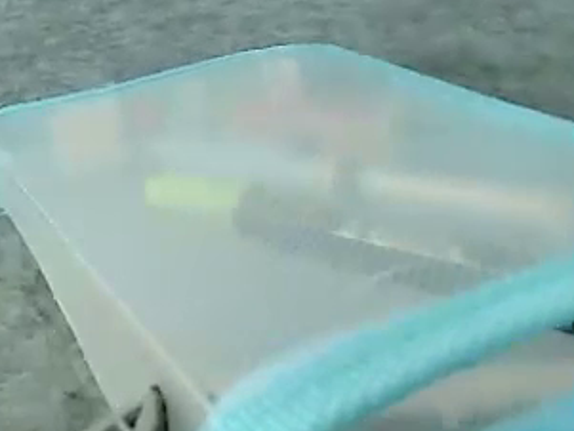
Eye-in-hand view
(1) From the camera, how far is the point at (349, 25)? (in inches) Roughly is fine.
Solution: 11 inches
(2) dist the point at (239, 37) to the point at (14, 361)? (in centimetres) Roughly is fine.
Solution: 13 centimetres
